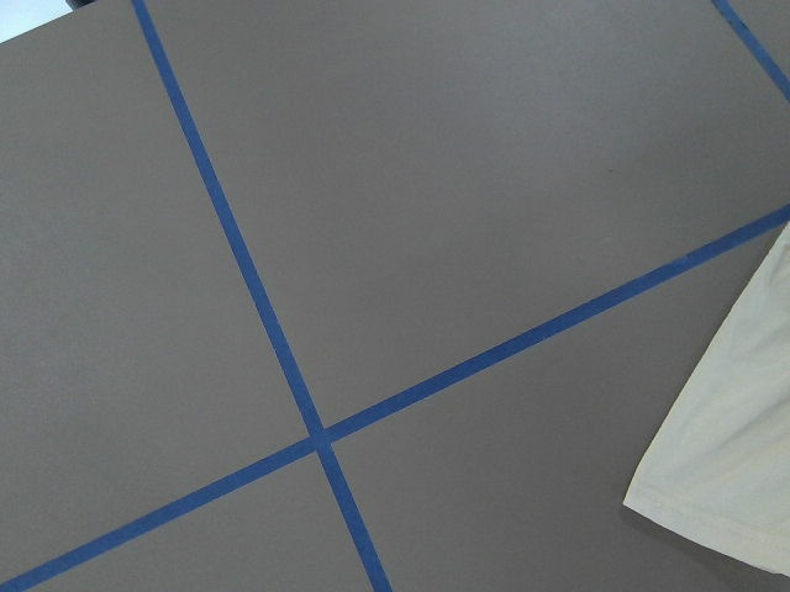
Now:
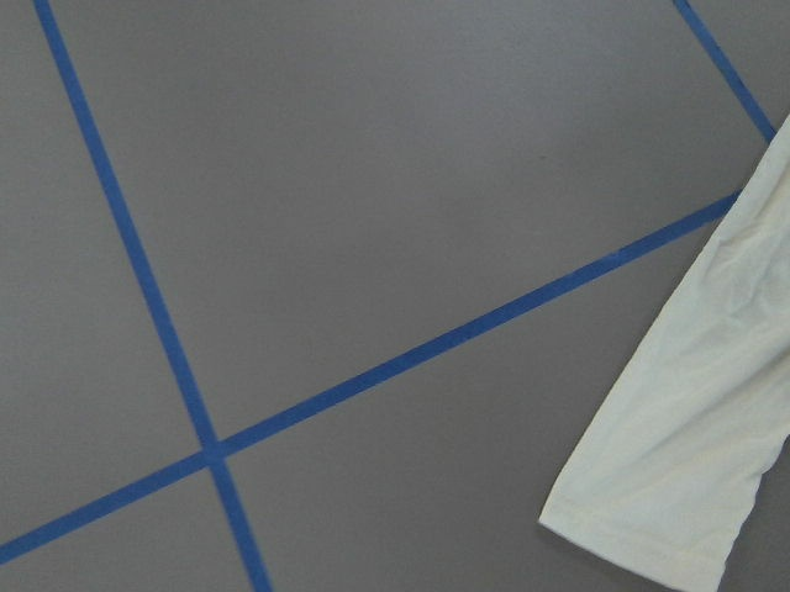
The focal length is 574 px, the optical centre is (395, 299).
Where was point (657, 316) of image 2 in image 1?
[727, 315]
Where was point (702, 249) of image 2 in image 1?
[768, 252]
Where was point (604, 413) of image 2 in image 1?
[680, 405]
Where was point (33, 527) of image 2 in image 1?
[161, 505]
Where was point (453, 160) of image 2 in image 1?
[530, 175]
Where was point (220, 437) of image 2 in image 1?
[325, 424]
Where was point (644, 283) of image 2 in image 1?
[714, 284]
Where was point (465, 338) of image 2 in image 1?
[547, 336]
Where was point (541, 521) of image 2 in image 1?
[625, 504]
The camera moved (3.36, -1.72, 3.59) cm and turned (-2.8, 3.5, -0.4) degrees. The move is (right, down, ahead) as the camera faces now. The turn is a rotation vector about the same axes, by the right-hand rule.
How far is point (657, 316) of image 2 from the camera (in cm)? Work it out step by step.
Match in image 1: (727, 315)
Lens distortion: small
Corrected for the turn = (727, 315) rotated by (2.8, -3.5, 0.4) degrees = (682, 289)
Disparity in y = 289 − 316 = -27 px
Pixels from centre = 289 − 299 = -10 px
Depth = (focal length × move down − pixels from centre × move ahead) / disparity = (574 × (-1.72) − (-10) × 3.59) / (-27) = (-987.28 − (-35.9)) / (-27) = -951.38 / (-27) = 35.2 cm
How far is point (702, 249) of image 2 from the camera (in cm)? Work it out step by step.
Match in image 1: (768, 252)
Lens distortion: small
Corrected for the turn = (768, 252) rotated by (2.8, -3.5, 0.4) degrees = (722, 228)
Disparity in y = 228 − 249 = -21 px
Pixels from centre = 228 − 299 = -71 px
Depth = (focal length × move down − pixels from centre × move ahead) / disparity = (574 × (-1.72) − (-71) × 3.59) / (-21) = (-987.28 − (-254.89)) / (-21) = -732.39 / (-21) = 34.9 cm
